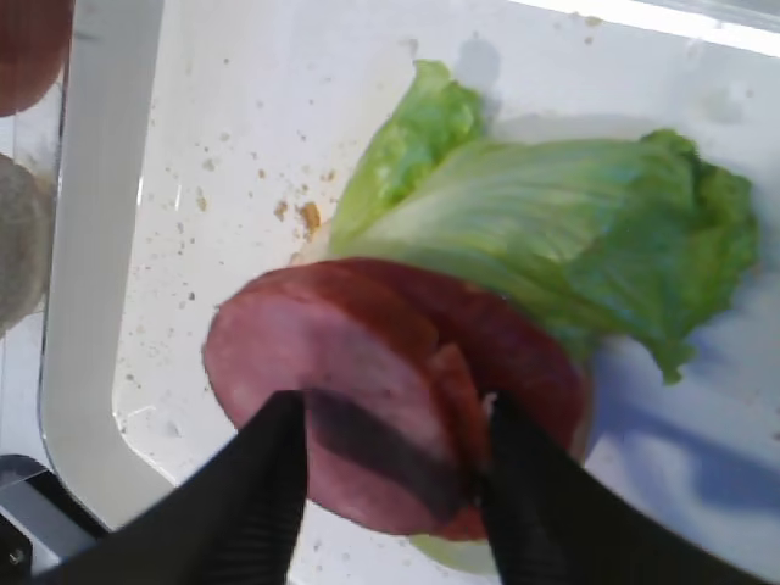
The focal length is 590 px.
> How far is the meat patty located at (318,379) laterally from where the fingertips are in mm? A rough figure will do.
14 mm left.
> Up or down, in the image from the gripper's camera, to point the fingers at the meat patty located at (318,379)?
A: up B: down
A
